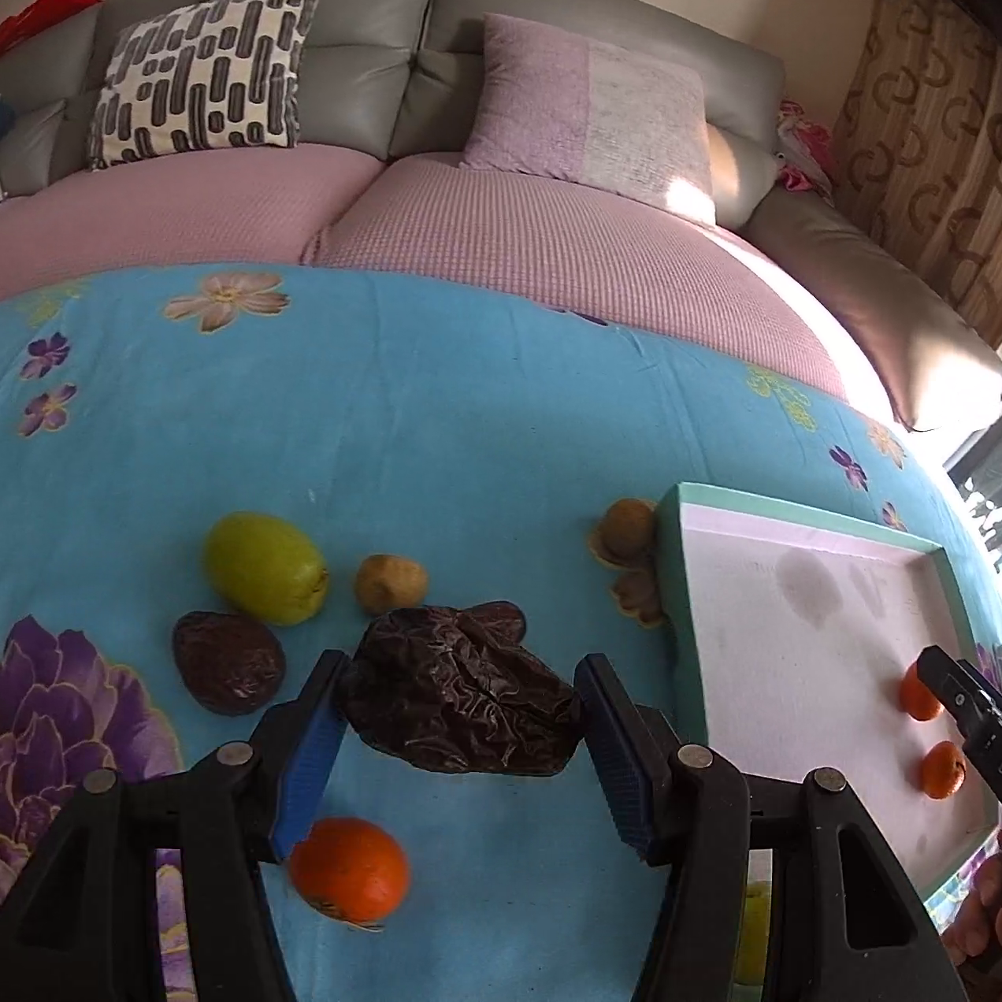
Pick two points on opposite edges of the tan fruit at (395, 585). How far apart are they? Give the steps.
Actual span ≈ 2.7 cm
Opposite edges: (354, 585), (427, 585)
Span in pixels = 427 - 354 = 73 px
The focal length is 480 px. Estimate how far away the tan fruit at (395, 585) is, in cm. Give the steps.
Distance from the camera = focal length × actual span / span in pixels = 480 × 2.7 / 73 = 17.8 cm
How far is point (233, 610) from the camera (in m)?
0.167
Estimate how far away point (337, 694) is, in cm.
9.8
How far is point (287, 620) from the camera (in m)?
0.157
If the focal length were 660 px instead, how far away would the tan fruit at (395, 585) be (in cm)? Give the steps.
Distance from the camera = focal length × actual span / span in pixels = 660 × 2.7 / 73 = 24.4 cm
